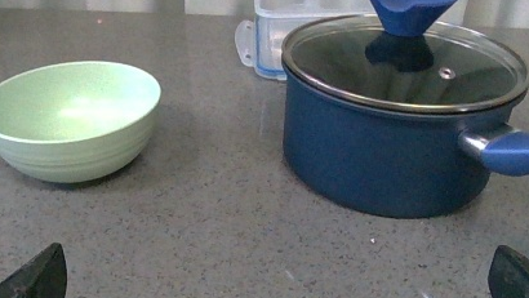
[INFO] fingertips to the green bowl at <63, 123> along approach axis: 12.3 inches.
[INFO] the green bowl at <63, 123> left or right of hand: Left.
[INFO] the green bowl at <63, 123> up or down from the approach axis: Down.
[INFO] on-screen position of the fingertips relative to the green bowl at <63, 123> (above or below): Below.
